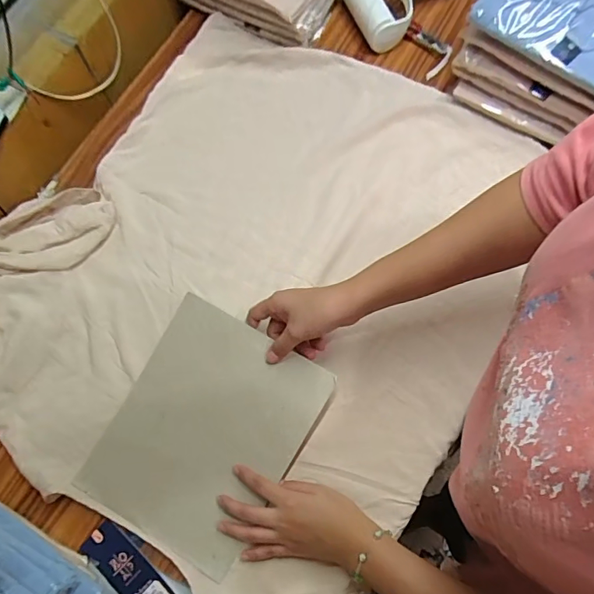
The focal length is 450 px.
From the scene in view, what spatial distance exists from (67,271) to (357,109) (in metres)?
0.43

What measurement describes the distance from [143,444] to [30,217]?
0.32 m

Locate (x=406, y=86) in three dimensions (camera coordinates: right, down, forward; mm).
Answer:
(152, -276, 688)

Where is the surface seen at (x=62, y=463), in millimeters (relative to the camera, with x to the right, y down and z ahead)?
(-264, 191, 494)

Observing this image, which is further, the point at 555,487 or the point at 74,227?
the point at 74,227

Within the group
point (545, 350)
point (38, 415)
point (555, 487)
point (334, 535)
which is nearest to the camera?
point (555, 487)

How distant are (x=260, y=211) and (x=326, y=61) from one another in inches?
9.71

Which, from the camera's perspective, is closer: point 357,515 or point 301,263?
point 357,515

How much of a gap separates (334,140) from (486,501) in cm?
51.5

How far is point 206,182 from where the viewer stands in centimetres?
63.7

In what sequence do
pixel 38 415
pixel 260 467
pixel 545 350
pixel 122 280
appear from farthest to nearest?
1. pixel 122 280
2. pixel 38 415
3. pixel 260 467
4. pixel 545 350

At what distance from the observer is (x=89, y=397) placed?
530mm

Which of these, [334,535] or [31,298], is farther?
[31,298]

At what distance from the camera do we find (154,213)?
24.50 inches

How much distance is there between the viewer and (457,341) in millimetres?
529

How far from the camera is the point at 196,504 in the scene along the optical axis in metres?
0.47

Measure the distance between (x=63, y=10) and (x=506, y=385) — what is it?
720 mm

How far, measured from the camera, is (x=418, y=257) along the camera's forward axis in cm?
43.0

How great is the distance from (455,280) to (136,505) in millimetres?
412

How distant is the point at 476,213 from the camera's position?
417 millimetres

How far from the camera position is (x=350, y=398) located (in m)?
0.51

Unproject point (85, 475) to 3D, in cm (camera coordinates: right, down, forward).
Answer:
(-23.6, 20.1, 48.6)

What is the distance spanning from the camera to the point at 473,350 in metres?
0.52
